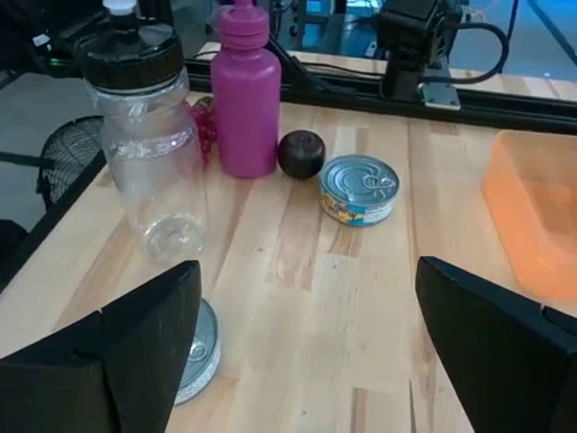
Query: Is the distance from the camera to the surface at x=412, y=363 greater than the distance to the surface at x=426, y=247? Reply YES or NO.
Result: NO
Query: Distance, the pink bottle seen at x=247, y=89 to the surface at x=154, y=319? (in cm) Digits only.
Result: 34
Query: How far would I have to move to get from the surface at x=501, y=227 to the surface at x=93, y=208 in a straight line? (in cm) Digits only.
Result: 44
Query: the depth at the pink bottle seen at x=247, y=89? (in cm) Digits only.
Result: 39
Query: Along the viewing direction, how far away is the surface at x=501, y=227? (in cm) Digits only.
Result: 41
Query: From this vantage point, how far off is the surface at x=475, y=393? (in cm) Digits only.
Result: 8
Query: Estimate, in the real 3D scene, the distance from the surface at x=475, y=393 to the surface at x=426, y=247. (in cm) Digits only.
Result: 34
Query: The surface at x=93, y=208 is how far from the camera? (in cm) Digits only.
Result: 42
